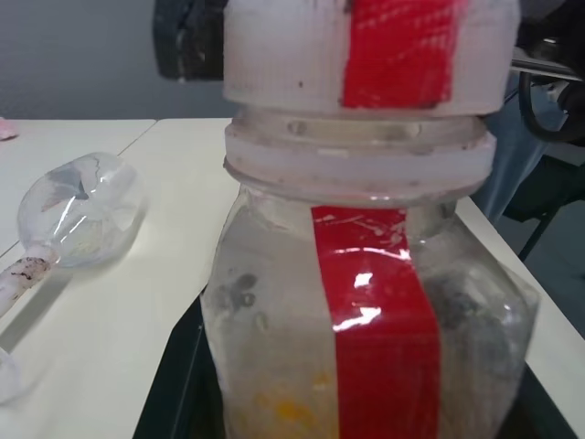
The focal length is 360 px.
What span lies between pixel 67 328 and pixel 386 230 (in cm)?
23.6

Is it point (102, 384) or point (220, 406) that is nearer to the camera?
point (220, 406)

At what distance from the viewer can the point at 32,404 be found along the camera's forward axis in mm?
180

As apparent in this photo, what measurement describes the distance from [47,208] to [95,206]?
1.25 inches

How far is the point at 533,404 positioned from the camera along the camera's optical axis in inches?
2.40

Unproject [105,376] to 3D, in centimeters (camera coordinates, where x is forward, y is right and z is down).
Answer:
(19.3, -10.2, 8.6)

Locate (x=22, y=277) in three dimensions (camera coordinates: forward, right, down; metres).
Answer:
(0.218, -0.165, 0.037)

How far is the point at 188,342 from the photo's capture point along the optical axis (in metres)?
0.064

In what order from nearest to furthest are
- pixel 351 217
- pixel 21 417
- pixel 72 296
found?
1. pixel 351 217
2. pixel 21 417
3. pixel 72 296

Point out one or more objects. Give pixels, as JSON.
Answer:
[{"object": "bottle", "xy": [366, 302]}, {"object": "wine glass", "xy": [78, 214]}]

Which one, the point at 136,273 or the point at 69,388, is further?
the point at 136,273

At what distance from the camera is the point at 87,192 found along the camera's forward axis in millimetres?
281

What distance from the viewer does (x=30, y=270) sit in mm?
224

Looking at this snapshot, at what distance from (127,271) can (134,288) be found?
0.022 meters

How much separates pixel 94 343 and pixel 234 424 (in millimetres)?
189

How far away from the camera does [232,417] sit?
62 millimetres

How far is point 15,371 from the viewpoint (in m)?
0.198

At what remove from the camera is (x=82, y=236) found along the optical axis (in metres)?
0.263
